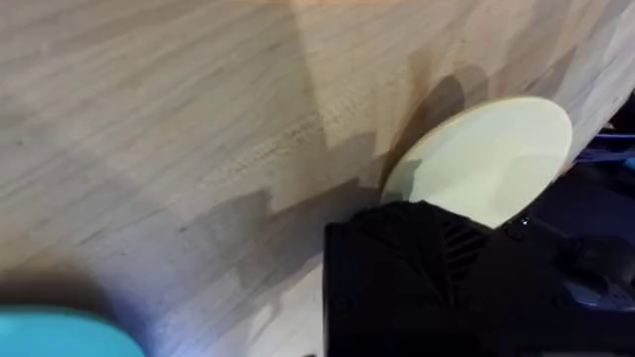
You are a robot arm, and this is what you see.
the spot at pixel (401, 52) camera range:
14.8 cm
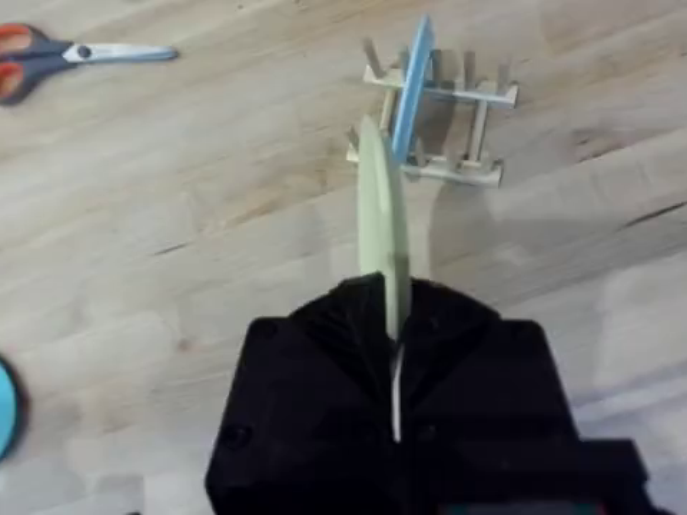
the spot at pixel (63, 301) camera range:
49.9 cm
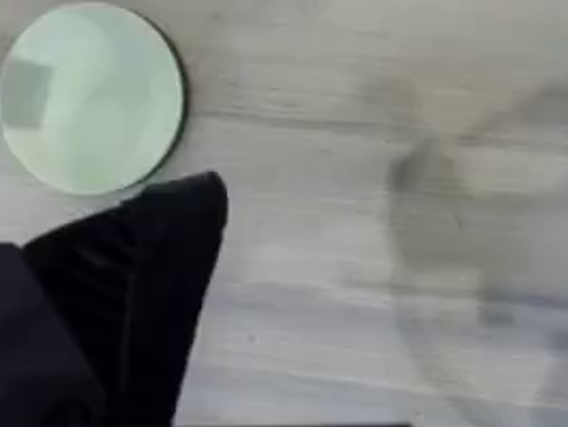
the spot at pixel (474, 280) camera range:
44.9 cm
